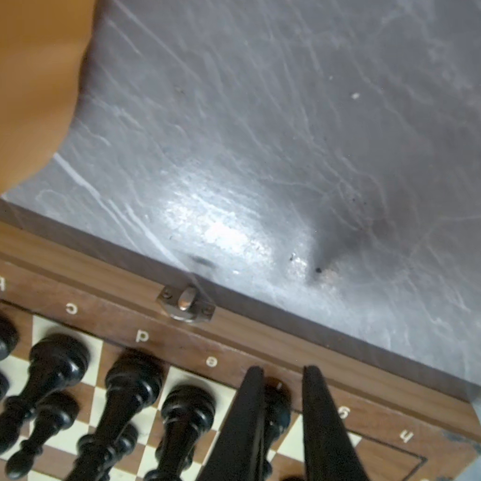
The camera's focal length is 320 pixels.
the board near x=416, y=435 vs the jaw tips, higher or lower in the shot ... Lower
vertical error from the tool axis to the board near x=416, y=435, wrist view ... 4 cm down
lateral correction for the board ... Right
